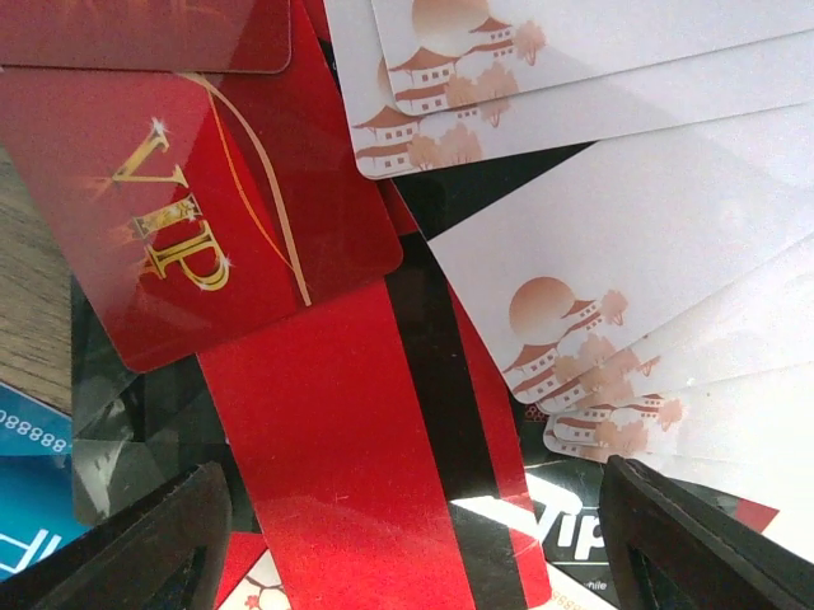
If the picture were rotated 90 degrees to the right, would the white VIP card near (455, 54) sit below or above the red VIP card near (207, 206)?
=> Below.
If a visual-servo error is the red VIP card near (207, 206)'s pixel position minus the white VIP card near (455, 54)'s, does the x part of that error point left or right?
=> Left.
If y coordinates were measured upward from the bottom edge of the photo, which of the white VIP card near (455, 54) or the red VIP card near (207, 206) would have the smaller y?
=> The red VIP card.
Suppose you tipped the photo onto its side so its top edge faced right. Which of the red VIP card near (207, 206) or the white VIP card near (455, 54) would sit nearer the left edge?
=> The red VIP card.
